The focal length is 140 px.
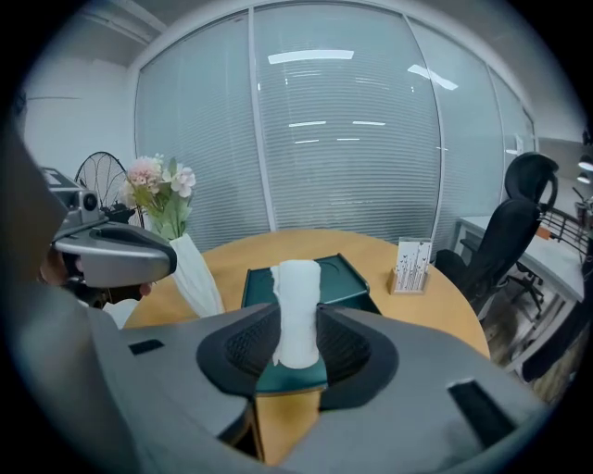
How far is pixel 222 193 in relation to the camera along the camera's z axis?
0.798 m

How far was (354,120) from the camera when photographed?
1.984 feet

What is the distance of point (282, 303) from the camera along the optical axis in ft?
0.348

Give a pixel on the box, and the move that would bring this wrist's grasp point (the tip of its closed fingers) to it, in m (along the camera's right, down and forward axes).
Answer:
(338, 275), offset (0.103, 0.042, 0.202)

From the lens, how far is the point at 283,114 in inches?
24.35

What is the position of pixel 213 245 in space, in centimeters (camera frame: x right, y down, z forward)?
(-61.0, 8.4, 93.3)

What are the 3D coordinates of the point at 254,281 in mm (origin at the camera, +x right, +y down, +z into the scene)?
(-100, 112, 311)

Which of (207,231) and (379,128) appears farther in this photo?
(207,231)

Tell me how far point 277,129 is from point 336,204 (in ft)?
1.762

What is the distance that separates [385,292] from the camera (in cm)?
32.1

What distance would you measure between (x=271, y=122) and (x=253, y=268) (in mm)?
754

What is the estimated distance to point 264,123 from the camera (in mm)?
642

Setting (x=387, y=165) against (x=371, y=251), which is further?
(x=387, y=165)

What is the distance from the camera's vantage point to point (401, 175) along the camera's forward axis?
2.256 feet

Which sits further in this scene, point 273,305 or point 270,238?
point 270,238

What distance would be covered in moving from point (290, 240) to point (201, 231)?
69.5 centimetres

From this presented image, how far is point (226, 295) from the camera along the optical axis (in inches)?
14.38

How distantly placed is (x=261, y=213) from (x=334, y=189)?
0.448 metres
